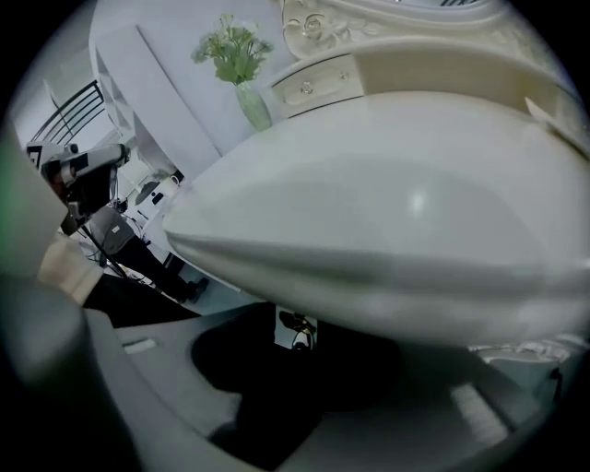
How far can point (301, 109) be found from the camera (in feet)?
0.741

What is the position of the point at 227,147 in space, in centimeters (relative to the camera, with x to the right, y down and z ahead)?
(-38.9, -49.7, 66.5)

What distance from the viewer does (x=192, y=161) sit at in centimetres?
61.8

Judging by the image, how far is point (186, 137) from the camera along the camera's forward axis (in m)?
0.555

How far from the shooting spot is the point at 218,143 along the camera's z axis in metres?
0.662

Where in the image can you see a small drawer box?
(318, 84)

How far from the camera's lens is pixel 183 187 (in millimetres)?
619

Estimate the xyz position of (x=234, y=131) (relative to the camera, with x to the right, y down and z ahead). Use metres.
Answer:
(-0.298, -0.503, 0.553)

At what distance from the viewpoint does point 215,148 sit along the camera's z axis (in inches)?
27.61

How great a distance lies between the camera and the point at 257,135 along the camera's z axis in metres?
0.290

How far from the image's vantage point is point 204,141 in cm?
63.7
